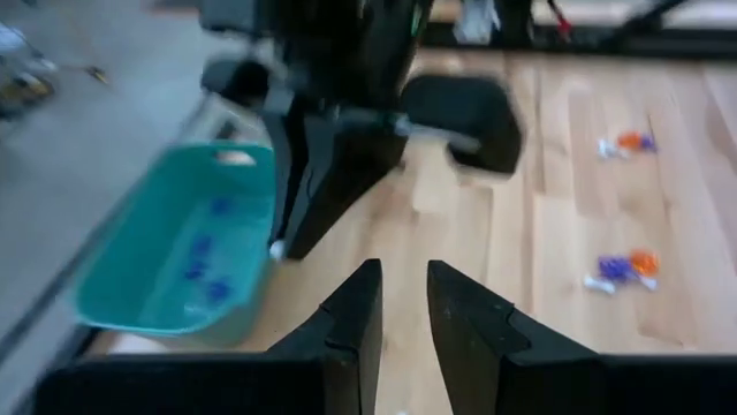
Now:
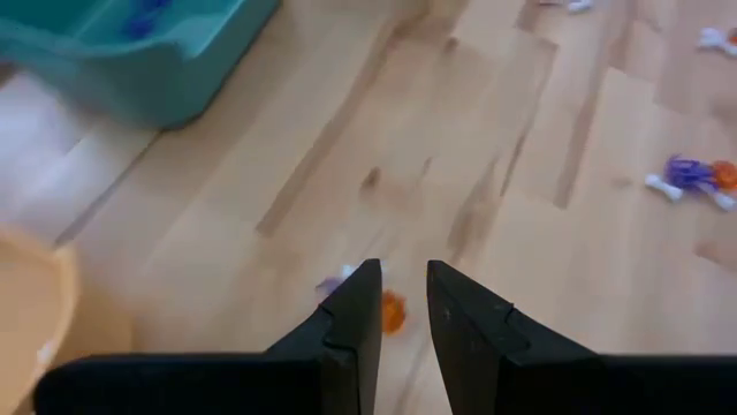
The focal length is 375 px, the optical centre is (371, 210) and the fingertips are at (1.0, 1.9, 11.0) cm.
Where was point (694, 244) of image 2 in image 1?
[638, 327]
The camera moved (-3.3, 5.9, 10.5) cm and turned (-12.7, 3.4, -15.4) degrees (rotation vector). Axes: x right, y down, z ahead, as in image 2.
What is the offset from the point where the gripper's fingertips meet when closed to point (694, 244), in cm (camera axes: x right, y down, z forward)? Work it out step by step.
Same point in image 1: (638, 327)
Lens distortion: small
Corrected for the turn = (638, 327) rotated by (12.7, -3.4, 15.4) degrees = (566, 295)
Disparity in x = 566 - 694 = -128 px
Pixels from centre = 566 - 371 = 195 px
Depth = (focal length * move right - pixels from centre * move ahead) / disparity = (375 * (-3.3) - 195 * 10.5) / (-128) = (-1237.5 - 2047.5) / (-128) = -3285 / (-128) = 25.7 cm
Right of the camera ~ 22.5 cm
Down from the camera ~ 2.4 cm
Offset = (right, down, depth) - fingertips = (22.5, 2.4, 25.7) - (1.0, 1.9, 11.0) = (21.5, 0.5, 14.7) cm
Between the fingers? no
